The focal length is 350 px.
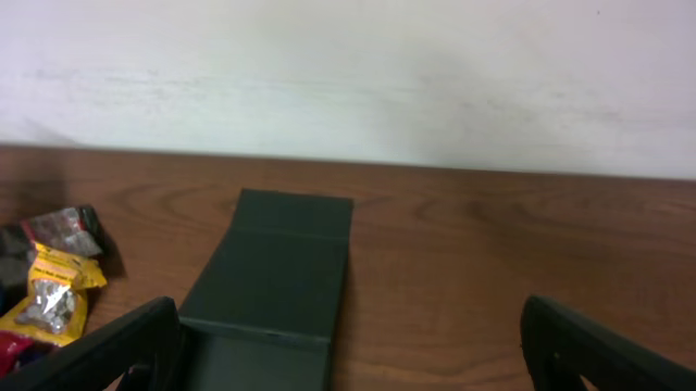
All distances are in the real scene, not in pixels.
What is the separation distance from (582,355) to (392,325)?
0.470m

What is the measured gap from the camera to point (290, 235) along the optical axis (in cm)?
58.4

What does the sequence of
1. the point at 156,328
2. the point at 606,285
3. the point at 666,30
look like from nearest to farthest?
the point at 156,328 < the point at 666,30 < the point at 606,285

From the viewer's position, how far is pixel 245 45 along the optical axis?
500 millimetres

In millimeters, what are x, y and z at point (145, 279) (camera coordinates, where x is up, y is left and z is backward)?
(-138, 318, -558)

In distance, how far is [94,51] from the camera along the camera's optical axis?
539 millimetres

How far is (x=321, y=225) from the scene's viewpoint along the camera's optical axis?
1.946 ft

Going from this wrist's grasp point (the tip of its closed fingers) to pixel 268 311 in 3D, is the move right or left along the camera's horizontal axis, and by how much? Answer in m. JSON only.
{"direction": "left", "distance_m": 0.101}

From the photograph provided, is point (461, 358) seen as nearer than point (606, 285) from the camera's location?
Yes

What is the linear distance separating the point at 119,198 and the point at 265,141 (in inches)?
11.27

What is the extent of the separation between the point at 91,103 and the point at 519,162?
780mm

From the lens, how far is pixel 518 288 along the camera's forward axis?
52.9cm

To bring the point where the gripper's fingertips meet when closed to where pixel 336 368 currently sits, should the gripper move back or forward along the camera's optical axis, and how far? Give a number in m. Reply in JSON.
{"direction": "forward", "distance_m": 0.388}

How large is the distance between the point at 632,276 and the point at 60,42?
94.2cm

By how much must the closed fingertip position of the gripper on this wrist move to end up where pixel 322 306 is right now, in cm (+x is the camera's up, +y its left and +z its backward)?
(-11.6, 2.9, -37.4)

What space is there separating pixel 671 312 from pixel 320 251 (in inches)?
20.34

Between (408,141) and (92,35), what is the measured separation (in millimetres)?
516

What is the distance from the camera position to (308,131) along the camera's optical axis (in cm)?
62.9

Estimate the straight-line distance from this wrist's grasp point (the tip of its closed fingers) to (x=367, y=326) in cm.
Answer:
44.5

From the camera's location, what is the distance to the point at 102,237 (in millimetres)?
600

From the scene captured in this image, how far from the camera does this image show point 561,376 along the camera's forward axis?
78mm

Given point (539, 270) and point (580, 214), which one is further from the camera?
point (580, 214)

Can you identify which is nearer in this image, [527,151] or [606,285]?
[606,285]

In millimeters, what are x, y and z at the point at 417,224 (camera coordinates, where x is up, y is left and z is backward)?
(-52, -121, -591)

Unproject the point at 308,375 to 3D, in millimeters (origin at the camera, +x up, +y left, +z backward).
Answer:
(-246, 49, -475)

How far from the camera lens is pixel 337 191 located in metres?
0.631

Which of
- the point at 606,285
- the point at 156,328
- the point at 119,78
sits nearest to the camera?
the point at 156,328
